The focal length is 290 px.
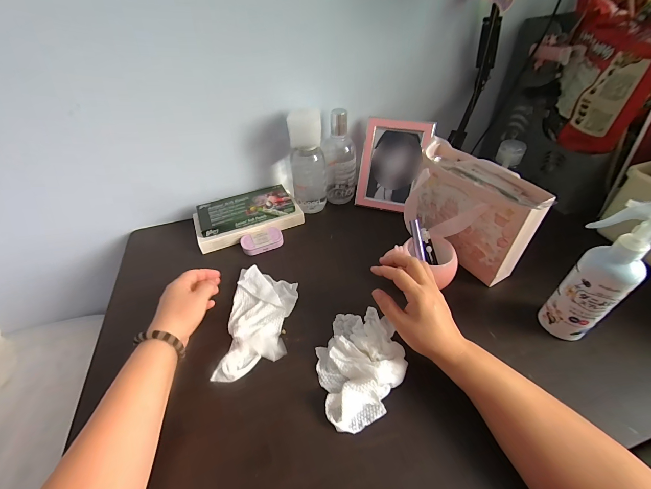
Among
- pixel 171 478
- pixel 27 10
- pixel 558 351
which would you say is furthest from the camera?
pixel 27 10

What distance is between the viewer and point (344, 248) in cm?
63.3

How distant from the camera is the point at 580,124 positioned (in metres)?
0.52

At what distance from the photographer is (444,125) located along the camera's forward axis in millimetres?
630

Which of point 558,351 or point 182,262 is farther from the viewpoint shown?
point 182,262

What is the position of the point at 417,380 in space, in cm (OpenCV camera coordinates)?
(12.0, 17.6, 37.3)

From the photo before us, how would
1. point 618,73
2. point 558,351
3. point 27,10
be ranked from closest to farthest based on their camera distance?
point 558,351, point 618,73, point 27,10

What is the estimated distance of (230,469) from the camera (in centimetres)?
31.0

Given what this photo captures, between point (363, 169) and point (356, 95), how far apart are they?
15.7 cm

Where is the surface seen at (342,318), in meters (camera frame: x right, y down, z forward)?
(0.025, 0.112, 0.433)

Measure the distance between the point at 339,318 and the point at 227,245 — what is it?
10.49 inches

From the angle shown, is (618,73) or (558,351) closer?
(558,351)

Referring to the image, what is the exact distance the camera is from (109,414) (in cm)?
25.6

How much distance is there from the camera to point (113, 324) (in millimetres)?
444

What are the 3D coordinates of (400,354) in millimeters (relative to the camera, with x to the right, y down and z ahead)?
(98, 143, 374)

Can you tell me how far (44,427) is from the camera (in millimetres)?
495

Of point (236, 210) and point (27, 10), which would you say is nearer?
point (236, 210)

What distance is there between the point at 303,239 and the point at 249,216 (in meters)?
0.14

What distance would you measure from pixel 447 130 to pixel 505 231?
0.32 meters

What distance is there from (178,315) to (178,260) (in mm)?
238

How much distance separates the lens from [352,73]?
594 millimetres

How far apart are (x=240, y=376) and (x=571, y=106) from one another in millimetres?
719

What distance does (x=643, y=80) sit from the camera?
1.359 ft
